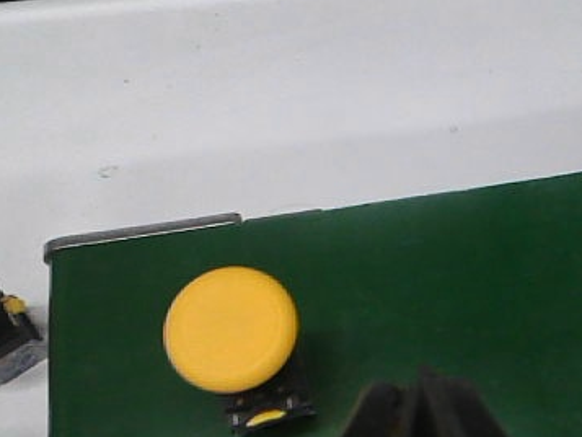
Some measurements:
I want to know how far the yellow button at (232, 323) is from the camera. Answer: 266 mm
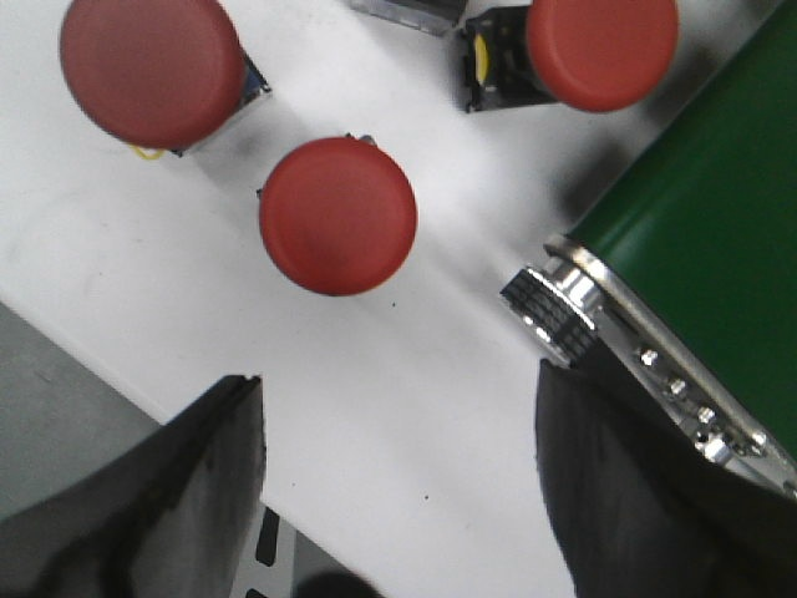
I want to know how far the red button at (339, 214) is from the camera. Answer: 149 mm
